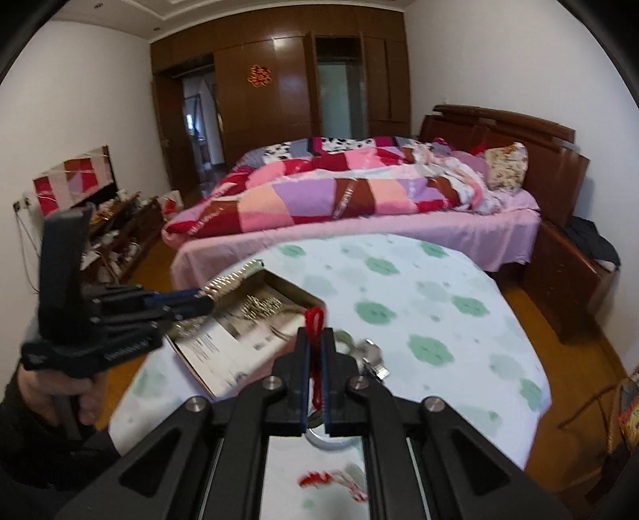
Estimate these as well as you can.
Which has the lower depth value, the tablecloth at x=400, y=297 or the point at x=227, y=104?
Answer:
tablecloth at x=400, y=297
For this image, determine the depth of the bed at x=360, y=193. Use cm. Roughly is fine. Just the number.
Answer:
98
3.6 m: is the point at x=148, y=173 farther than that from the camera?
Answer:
No.
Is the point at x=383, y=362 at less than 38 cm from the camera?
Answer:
Yes.
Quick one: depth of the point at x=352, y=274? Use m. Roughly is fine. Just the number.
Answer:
0.45
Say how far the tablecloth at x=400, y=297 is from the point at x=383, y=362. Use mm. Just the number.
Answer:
132
